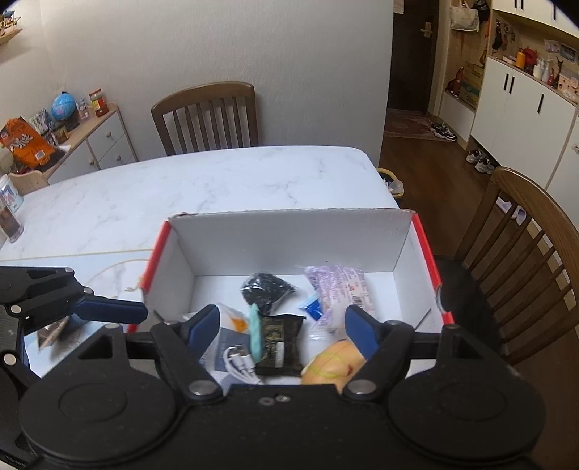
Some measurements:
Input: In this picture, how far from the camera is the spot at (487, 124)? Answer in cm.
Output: Roughly 157.7 cm.
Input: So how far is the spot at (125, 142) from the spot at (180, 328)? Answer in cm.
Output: Straight line: 138.9 cm.
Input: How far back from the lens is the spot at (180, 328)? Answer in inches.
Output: That's 3.9 in.
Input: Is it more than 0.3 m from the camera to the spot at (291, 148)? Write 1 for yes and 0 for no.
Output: 1
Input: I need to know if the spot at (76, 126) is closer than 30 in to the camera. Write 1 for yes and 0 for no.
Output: 0
